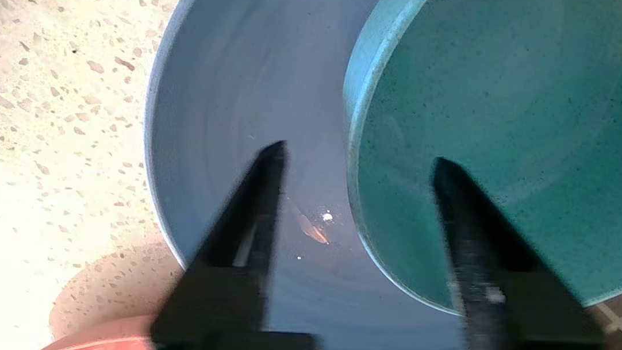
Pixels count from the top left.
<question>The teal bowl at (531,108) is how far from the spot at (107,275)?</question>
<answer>About 18.9 cm apart.</answer>
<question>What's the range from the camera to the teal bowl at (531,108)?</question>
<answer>The camera is 14.1 cm from the teal bowl at (531,108).</answer>
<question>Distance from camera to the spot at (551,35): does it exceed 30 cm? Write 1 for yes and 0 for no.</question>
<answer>0</answer>
